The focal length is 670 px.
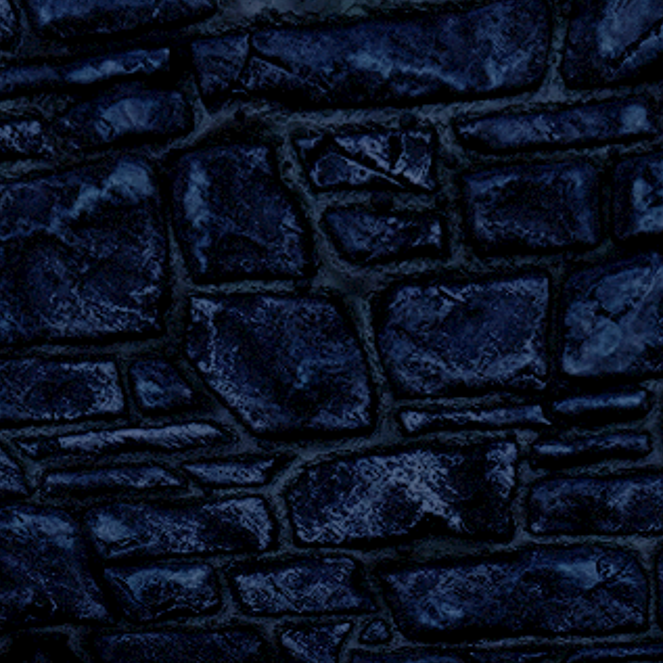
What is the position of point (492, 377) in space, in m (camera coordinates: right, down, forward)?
(0.71, 0.19, 2.95)

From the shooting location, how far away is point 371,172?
8.43 ft

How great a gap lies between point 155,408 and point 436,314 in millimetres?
1381

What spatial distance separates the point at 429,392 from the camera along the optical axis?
302cm

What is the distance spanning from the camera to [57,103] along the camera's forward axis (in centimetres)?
258

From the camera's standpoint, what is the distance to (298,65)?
2.40 m

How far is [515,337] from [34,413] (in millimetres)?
2261

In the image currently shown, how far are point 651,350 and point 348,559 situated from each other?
1793 millimetres

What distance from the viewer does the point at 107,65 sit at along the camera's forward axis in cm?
249

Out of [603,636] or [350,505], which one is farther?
[603,636]

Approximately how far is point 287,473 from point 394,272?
1164mm

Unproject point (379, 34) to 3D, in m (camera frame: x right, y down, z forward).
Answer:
(0.18, -1.09, 2.31)

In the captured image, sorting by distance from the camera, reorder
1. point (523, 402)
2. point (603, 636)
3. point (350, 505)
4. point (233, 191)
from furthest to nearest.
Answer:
point (603, 636)
point (350, 505)
point (523, 402)
point (233, 191)

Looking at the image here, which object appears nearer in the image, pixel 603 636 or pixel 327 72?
pixel 327 72

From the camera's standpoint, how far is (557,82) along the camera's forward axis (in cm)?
232

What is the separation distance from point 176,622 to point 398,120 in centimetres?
293

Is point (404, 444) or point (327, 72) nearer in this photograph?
point (327, 72)

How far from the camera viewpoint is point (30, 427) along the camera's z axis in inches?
133

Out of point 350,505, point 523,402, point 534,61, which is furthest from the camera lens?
point 350,505

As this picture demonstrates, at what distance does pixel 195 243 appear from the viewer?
110 inches

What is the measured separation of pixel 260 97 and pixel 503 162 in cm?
97

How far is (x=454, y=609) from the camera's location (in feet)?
11.9

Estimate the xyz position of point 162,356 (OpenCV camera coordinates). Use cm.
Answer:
(-76, 9, 309)
